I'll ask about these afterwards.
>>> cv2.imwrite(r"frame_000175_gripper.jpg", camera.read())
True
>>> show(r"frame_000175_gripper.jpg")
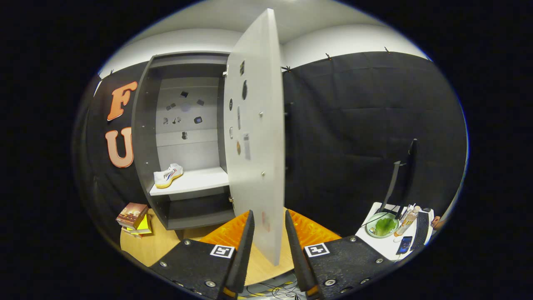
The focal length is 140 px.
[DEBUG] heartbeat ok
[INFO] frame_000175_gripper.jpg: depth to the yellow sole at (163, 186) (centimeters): 36.8
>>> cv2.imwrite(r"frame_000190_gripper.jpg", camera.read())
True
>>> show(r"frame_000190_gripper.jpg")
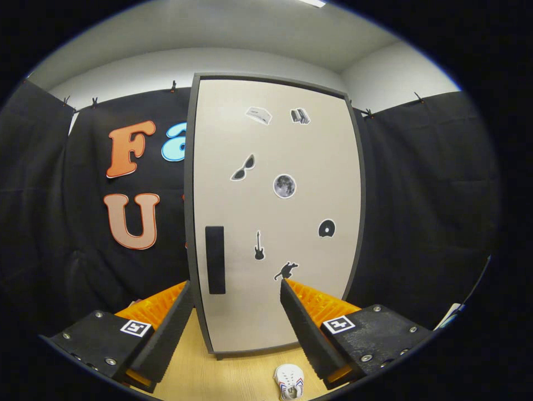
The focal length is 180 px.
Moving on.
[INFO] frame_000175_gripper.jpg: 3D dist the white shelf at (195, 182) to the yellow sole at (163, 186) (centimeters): 13.2
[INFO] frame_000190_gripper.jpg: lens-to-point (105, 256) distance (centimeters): 61.7
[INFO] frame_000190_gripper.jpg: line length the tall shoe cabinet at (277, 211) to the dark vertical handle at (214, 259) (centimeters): 15.0
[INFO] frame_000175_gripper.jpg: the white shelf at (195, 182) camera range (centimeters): 46.4
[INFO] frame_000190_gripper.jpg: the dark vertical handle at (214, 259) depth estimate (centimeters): 29.6
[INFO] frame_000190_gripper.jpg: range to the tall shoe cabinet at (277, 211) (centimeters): 33.3
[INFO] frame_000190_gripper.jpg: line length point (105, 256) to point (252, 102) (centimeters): 101.1
